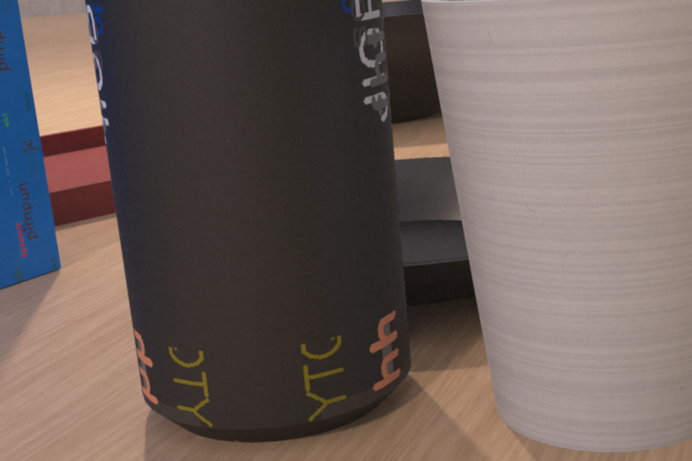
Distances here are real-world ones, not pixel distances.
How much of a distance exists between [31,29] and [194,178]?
8.430 feet

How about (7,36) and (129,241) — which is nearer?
(129,241)

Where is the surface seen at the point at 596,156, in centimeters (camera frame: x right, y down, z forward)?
(4.6, -1.4, 19.7)

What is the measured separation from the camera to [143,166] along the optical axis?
224mm

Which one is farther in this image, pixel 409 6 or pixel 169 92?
pixel 409 6

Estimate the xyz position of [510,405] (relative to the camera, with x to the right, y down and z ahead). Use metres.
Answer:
(0.036, 0.038, 0.231)

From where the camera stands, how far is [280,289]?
22.4 centimetres

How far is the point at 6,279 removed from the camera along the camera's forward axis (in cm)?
38.0

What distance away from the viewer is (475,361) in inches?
10.76

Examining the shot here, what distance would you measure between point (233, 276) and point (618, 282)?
0.078 m

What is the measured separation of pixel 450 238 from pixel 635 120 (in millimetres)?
185

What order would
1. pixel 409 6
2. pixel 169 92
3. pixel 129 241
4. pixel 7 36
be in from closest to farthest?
pixel 169 92 → pixel 129 241 → pixel 7 36 → pixel 409 6

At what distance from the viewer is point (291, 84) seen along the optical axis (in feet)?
0.706

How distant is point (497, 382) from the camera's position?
0.235 meters

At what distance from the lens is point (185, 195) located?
0.724 feet

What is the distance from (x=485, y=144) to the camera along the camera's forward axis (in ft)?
0.686

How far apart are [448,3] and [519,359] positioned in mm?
75

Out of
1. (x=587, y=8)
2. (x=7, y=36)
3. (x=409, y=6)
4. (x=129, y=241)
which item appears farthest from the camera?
(x=409, y=6)

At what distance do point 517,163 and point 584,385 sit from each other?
48mm

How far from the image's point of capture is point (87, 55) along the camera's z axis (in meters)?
1.545

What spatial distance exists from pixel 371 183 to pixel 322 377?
0.043 metres

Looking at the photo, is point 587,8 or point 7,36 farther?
point 7,36

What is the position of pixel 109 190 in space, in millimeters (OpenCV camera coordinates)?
(-106, -18, 483)
